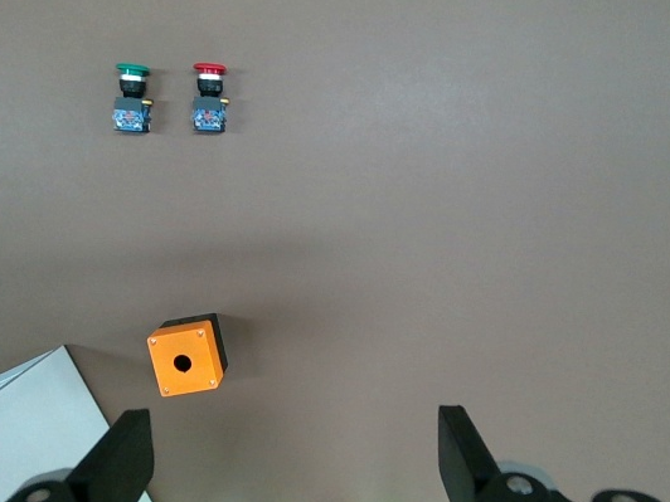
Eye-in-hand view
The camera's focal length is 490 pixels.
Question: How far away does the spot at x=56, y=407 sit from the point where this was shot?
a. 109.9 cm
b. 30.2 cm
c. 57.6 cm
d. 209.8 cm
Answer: c

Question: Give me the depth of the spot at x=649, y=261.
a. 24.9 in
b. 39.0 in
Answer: a

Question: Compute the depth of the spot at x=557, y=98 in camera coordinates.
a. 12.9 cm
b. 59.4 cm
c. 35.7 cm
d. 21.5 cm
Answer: b

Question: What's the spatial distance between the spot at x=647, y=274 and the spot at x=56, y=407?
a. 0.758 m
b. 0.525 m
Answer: a

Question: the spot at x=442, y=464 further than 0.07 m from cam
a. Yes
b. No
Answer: a

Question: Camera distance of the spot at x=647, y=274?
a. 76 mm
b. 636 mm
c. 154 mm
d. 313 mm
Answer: b

